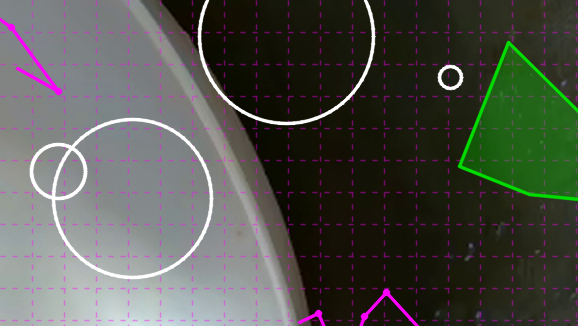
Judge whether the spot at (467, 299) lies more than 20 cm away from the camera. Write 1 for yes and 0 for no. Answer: 0
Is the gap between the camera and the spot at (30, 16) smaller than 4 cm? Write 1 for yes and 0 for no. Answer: 0
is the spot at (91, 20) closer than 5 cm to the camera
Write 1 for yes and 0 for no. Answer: 0
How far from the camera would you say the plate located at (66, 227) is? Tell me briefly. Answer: Approximately 11.3 cm.
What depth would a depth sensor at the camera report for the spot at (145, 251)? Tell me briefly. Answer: Approximately 10.8 cm.
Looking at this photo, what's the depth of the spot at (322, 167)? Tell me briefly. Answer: I'd estimate 10.0 cm.
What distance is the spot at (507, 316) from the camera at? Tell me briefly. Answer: Its depth is about 9.3 cm.
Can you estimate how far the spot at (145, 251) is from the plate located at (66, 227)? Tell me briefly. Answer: About 1.5 cm, straight-line.
